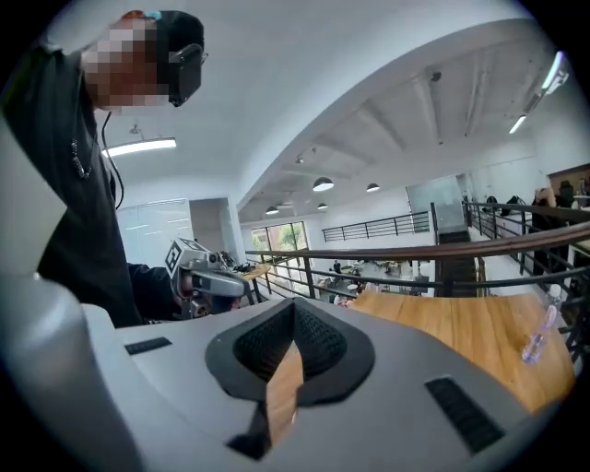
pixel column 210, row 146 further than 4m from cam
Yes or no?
no
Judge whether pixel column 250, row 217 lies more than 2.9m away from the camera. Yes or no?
yes
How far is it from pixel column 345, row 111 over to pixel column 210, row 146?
around 2.68m
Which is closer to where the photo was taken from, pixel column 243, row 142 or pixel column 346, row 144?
pixel column 243, row 142
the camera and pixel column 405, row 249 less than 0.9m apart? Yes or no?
yes
